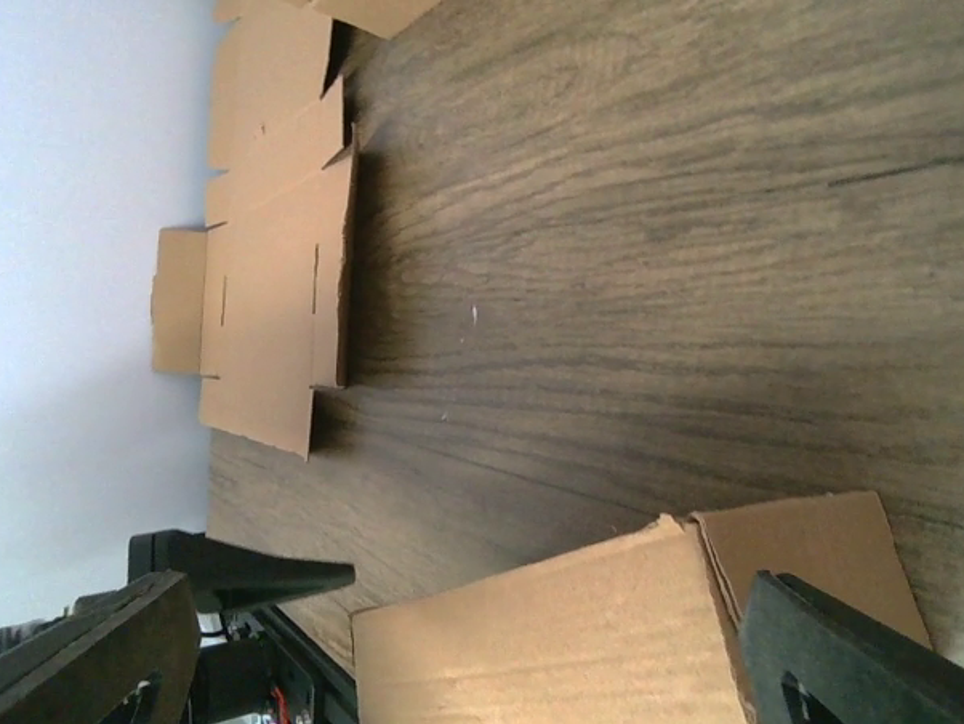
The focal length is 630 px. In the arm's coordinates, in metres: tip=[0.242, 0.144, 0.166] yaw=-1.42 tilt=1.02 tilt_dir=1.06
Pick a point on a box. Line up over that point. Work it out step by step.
Box: at (596, 652)
Going straight down, the gripper lands at: (721, 562)
Gap right in the image ≈ -0.032 m
Gap up in the image ≈ -0.025 m
Image right, in the arm's axes = (cos(yaw), sin(yaw)) = (cos(-1.42), sin(-1.42)) = (0.150, -0.989)
Image up, in the arm's axes = (-sin(yaw), cos(yaw)) = (0.989, 0.150)
Move = gap right * image right + gap up * image up = -0.032 * (0.150, -0.989) + (-0.025) * (0.989, 0.150) = (-0.030, 0.028) m
Target = tip + move = (0.242, 0.144) + (-0.030, 0.028) = (0.212, 0.172) m
Distance to move = sqrt((-0.030)^2 + 0.028^2) = 0.041 m
Lined up before the move (within 0.02 m)? 0.041 >= 0.02, so no
